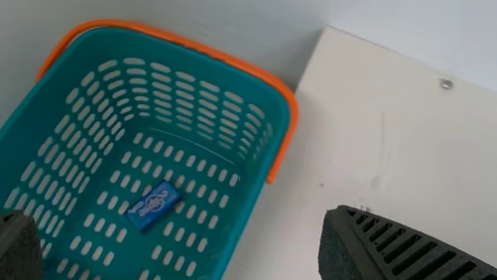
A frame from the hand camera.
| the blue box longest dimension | 0.07m |
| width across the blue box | 0.04m |
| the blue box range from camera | 0.55m |
